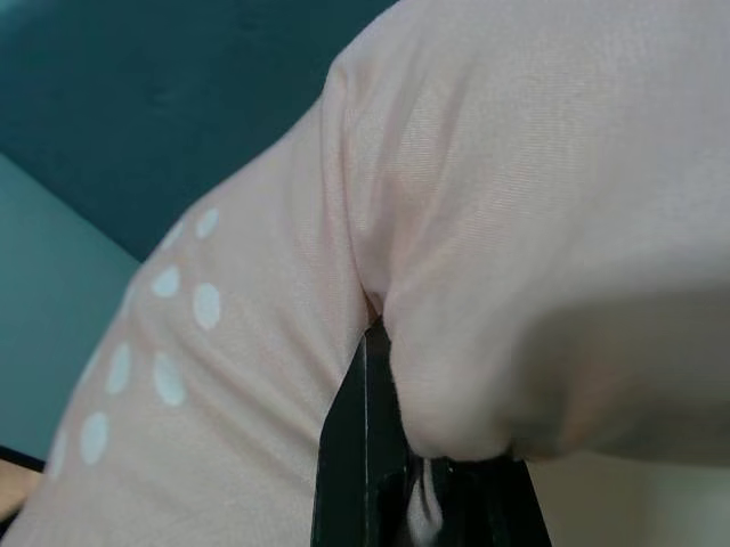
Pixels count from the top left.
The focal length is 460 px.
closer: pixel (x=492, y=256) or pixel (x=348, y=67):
Pixel (x=492, y=256).
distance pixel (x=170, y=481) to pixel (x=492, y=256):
9.3 cm.
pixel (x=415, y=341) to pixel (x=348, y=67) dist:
7.7 cm.
